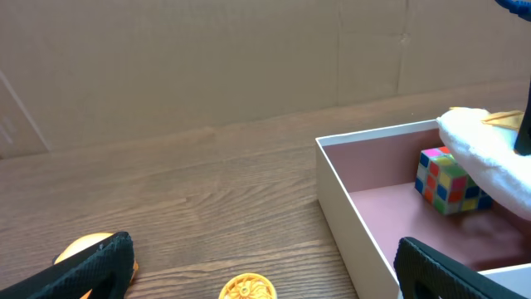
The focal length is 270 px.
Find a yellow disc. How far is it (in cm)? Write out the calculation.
Position in the image: (250, 286)
Edges: (225, 286), (272, 286)
Size in pixels = 272 − 225 = 47 px
Physical size ≈ 4.3 cm
Depth = focal length × physical size / size in pixels = 270 × 4.3 / 47 = 24.7 cm
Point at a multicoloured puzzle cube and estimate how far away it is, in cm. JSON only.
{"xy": [445, 185], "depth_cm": 29.4}
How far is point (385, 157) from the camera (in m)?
0.332
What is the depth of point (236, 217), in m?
0.350
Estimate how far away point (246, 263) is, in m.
0.288
